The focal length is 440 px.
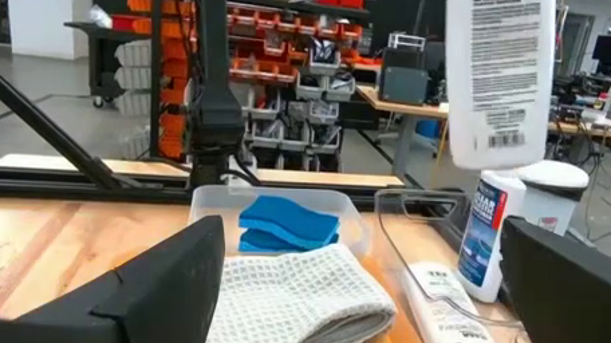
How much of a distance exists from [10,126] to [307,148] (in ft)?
8.303

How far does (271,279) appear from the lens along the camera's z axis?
15.33 inches

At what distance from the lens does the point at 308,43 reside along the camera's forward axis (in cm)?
262.3

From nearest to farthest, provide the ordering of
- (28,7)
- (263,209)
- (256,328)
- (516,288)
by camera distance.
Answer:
(516,288) → (256,328) → (263,209) → (28,7)

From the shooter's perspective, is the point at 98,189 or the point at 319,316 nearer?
the point at 319,316

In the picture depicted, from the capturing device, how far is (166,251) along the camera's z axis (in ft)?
0.276

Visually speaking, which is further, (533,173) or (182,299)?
(533,173)

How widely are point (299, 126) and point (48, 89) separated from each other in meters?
2.842

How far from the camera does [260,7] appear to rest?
2.581 meters

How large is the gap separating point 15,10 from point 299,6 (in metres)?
3.843

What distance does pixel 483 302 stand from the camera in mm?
516

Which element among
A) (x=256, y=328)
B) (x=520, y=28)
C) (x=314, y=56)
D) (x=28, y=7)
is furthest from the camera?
(x=28, y=7)

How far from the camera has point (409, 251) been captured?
24.37 inches

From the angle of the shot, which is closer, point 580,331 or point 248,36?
point 580,331

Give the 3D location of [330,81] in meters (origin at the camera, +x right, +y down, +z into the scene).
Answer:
(0.157, -0.560, 2.669)

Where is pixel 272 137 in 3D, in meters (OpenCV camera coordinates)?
(-0.200, -0.215, 2.726)

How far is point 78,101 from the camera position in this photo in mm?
4170

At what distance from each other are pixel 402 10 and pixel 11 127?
358.9cm

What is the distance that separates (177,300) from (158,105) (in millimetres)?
2974

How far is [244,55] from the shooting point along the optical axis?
8.619ft

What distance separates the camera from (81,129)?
340.1cm

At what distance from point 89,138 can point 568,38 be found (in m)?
4.909

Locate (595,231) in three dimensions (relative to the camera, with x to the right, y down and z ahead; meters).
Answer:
(2.008, 0.413, 2.906)
